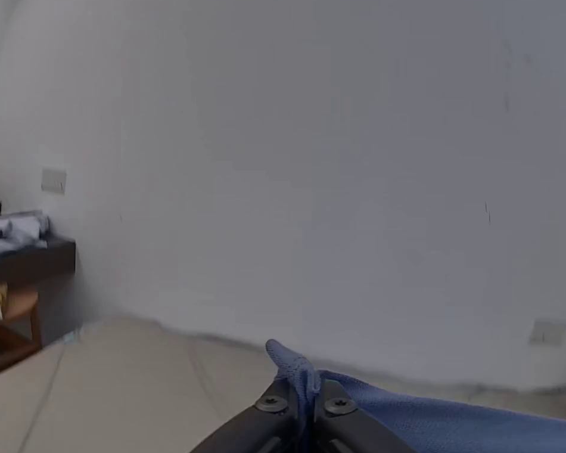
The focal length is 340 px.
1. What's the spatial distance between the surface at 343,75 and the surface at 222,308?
about 95.0 cm
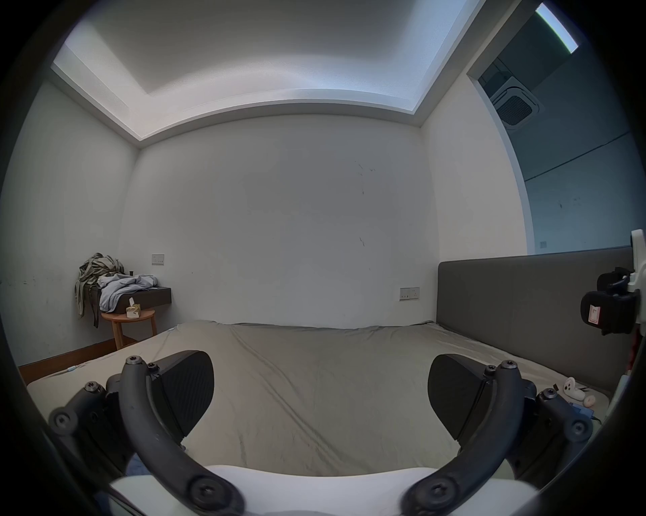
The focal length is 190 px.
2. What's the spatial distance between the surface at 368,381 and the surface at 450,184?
about 146.5 cm
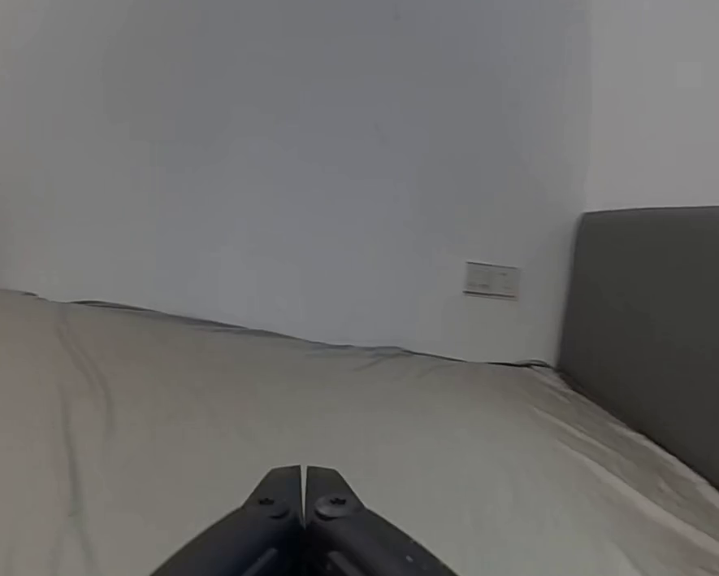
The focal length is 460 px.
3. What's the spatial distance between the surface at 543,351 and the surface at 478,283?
about 31.9 cm
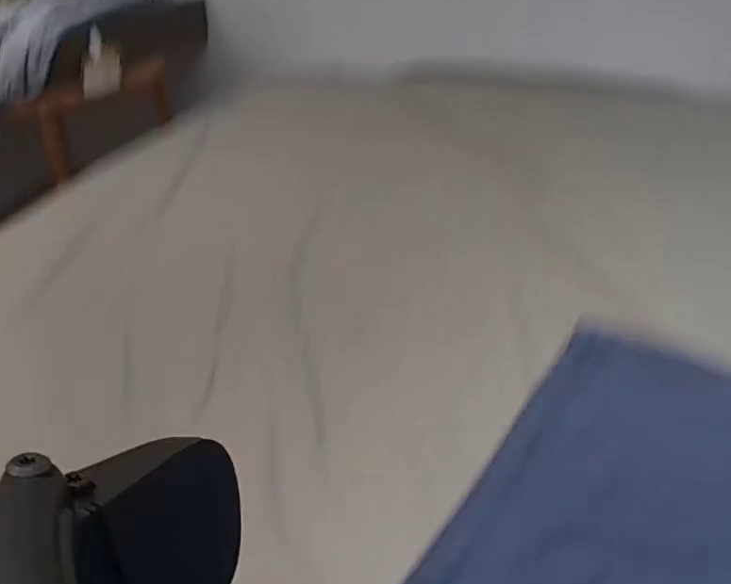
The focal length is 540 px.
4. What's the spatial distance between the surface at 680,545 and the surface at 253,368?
about 39.1 cm
